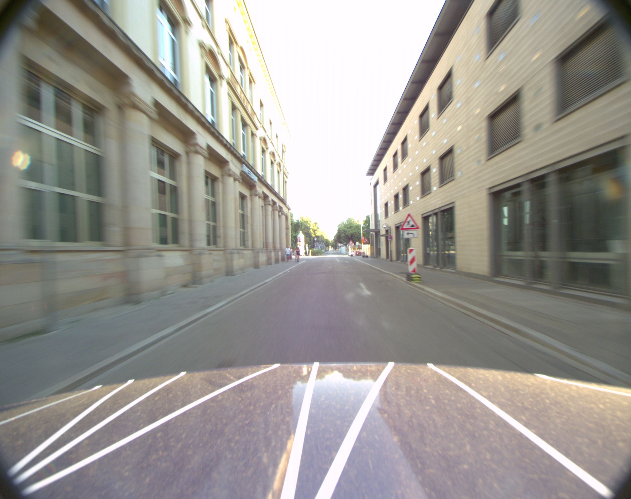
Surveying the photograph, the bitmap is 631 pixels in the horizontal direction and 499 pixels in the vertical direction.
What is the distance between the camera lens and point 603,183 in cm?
613

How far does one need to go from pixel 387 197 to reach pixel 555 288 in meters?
17.9

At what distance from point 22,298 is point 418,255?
16.0 metres

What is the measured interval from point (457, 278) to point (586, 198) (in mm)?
4701

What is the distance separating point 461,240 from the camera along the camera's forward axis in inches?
386

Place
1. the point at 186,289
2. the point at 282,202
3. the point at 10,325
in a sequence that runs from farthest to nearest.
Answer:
1. the point at 282,202
2. the point at 186,289
3. the point at 10,325

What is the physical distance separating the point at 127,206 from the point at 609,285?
39.4 ft

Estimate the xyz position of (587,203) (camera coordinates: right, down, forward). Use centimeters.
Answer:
(958, -173, 783)

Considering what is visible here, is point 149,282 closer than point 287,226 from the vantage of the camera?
Yes

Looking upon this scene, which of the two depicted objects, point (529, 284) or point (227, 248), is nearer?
point (529, 284)

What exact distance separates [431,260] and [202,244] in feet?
42.2

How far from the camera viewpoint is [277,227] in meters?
23.2

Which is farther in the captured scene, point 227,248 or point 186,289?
point 227,248

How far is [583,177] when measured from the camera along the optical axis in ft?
19.8

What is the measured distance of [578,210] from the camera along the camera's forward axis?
963 cm

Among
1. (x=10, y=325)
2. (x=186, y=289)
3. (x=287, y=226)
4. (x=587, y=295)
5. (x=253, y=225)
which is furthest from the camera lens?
(x=287, y=226)

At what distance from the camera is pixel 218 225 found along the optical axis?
11994mm

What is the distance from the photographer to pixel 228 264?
12.2m

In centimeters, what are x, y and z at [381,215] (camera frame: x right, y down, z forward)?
(732, -410, 2499)

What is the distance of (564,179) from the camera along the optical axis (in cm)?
559

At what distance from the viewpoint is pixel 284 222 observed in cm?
2629

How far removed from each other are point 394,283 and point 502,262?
157 inches

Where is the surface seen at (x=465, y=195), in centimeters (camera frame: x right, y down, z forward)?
(628, -238, 936)
